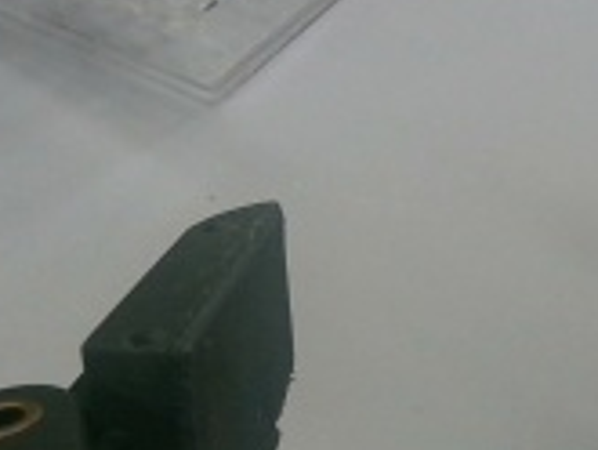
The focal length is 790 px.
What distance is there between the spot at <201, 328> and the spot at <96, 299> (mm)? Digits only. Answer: 162
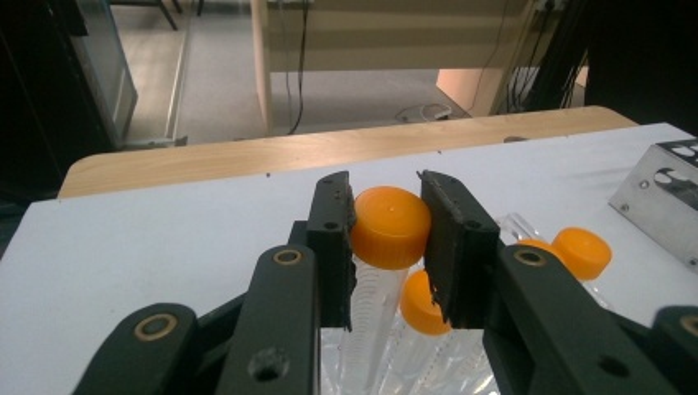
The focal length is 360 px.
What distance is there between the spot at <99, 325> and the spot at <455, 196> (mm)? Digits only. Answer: 243
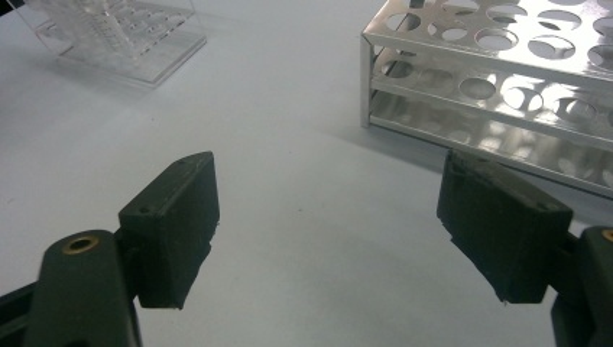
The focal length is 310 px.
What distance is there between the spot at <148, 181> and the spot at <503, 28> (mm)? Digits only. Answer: 232
